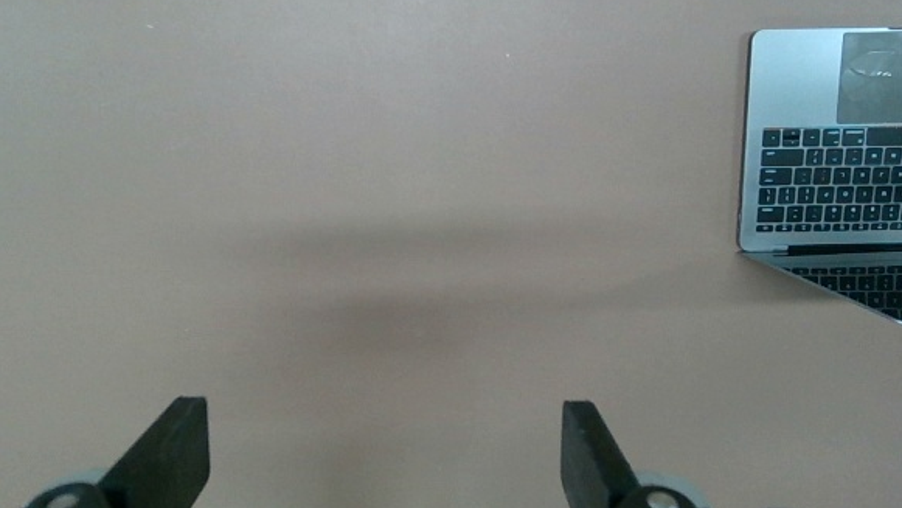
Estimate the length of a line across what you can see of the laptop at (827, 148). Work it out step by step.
Physical size ≈ 23.9 cm
Opposite edges: (827, 30), (827, 288)
Size in pixels = 288 - 30 = 258 px
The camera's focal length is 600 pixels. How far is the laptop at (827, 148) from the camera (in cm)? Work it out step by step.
Depth = focal length × physical size / size in pixels = 600 × 23.9 / 258 = 55.6 cm
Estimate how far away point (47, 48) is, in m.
0.55
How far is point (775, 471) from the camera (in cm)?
62.0
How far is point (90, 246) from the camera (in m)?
0.58
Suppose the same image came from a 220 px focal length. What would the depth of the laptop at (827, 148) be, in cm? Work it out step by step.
Depth = focal length × physical size / size in pixels = 220 × 23.9 / 258 = 20.4 cm
